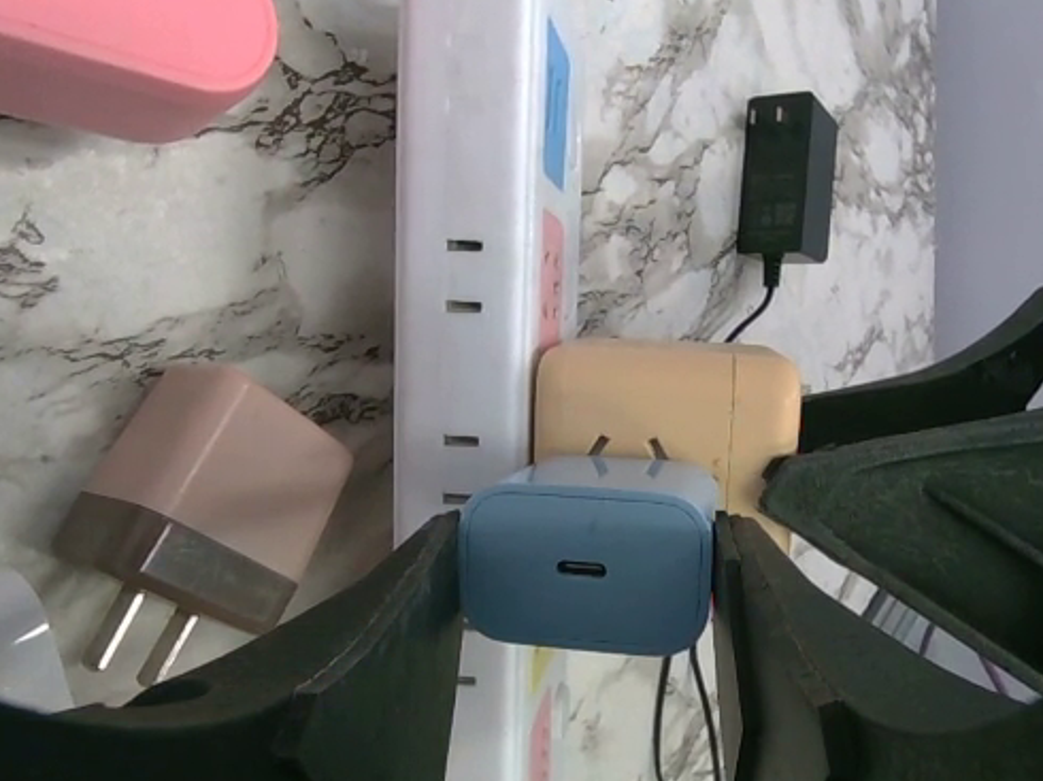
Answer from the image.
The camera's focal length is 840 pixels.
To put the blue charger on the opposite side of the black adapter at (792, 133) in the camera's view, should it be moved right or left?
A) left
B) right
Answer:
B
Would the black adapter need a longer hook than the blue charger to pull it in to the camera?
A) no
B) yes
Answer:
B
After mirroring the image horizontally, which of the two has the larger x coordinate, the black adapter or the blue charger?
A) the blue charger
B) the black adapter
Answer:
A
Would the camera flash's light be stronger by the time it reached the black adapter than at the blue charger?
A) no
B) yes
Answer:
A
